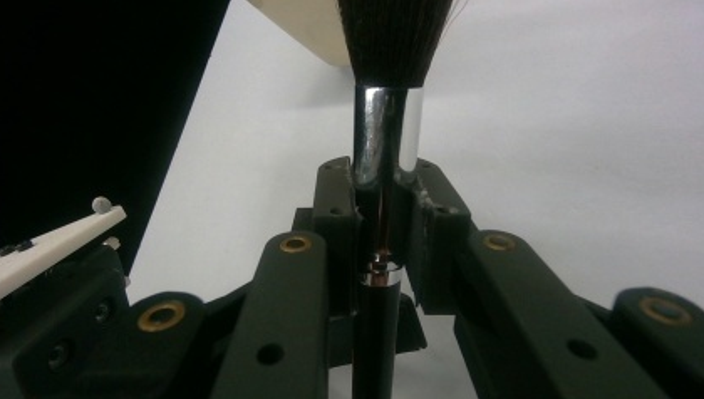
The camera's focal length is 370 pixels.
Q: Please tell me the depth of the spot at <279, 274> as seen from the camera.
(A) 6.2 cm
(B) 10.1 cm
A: (A) 6.2 cm
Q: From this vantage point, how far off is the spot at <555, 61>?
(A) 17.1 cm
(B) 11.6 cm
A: (A) 17.1 cm
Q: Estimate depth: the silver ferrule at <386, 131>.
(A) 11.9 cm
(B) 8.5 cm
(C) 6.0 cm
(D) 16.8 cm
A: (B) 8.5 cm
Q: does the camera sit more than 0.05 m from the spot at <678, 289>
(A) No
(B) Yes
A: (B) Yes
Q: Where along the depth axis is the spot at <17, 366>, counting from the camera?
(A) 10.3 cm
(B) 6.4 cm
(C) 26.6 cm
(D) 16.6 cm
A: (A) 10.3 cm
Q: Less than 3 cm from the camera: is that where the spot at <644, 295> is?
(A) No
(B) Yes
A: (A) No
